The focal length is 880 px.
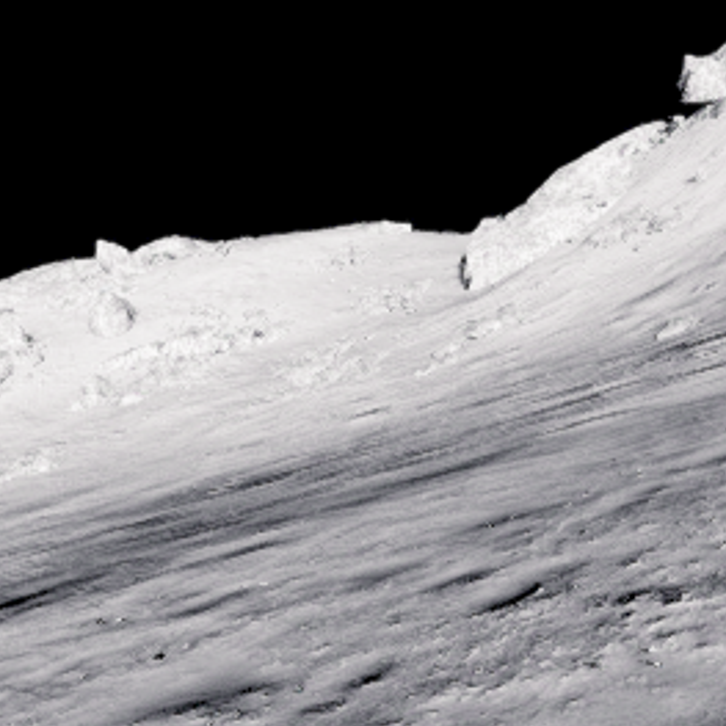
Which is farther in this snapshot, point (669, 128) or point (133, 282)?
point (133, 282)

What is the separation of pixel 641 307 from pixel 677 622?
2985 centimetres

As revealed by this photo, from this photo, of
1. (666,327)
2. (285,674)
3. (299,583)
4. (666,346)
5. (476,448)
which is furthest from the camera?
(666,327)

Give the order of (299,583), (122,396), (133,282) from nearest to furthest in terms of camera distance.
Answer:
(299,583)
(122,396)
(133,282)

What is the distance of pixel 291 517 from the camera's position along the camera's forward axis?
1470 centimetres

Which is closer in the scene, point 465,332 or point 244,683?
point 244,683

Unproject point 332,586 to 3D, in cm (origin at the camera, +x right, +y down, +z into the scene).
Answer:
(-31, 213, 871)

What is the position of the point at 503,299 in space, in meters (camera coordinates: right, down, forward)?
(6.79, -3.22, 43.28)

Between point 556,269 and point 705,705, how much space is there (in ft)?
136

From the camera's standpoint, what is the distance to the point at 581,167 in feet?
179

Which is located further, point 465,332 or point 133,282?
point 133,282

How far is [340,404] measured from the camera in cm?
3526

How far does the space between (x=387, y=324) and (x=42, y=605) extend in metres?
35.1

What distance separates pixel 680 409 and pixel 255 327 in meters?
37.2

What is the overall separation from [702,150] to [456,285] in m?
14.8

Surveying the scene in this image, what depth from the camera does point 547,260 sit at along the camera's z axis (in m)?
46.1

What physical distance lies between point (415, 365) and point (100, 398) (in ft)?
58.9

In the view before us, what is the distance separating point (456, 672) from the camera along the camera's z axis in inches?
211

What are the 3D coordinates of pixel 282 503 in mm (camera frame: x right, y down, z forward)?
(-1568, 2649, 17140)

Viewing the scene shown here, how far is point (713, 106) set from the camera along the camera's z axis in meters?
51.4

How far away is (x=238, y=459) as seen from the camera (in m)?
29.9

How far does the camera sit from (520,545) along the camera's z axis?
814 centimetres

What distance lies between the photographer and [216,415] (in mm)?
40049
